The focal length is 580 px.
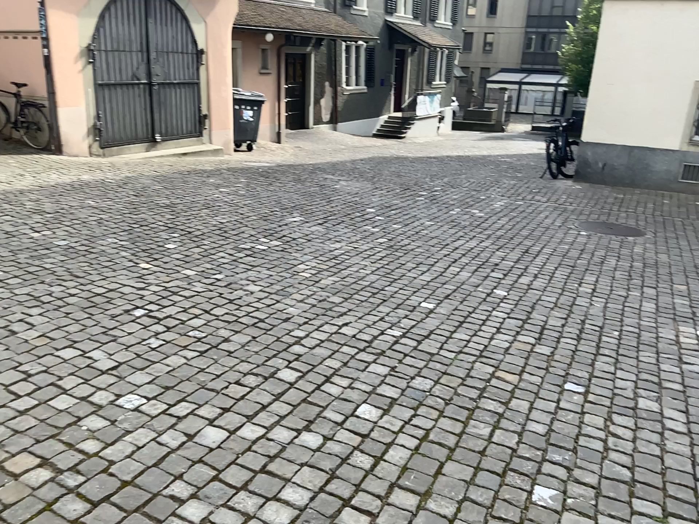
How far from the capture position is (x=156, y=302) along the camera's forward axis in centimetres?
357

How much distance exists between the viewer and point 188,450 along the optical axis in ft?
7.23

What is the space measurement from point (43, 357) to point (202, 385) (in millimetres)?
812

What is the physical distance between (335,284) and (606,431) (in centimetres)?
212

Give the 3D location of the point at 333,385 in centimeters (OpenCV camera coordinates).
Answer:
(-5, 58, 277)

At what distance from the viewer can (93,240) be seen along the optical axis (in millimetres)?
4828

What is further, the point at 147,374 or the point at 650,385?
the point at 650,385

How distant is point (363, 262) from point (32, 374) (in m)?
2.71

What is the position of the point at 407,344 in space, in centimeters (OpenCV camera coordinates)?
(36, 46, 330)

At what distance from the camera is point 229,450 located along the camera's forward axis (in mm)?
2227

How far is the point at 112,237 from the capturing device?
16.2 ft

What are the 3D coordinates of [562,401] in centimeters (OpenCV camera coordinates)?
(105, 67, 279)

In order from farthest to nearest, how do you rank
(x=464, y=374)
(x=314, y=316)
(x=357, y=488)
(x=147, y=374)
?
(x=314, y=316) > (x=464, y=374) > (x=147, y=374) > (x=357, y=488)

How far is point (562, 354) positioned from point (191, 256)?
280cm

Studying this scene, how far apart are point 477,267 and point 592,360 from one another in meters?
1.71

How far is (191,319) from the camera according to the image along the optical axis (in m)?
3.37

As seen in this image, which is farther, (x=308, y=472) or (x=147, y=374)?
(x=147, y=374)

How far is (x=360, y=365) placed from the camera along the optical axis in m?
2.98

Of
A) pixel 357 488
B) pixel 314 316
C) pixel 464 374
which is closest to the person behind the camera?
pixel 357 488

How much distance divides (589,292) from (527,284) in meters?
0.47

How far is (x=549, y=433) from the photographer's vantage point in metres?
2.51

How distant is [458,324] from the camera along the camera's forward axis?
3.65m

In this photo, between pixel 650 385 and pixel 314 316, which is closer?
pixel 650 385
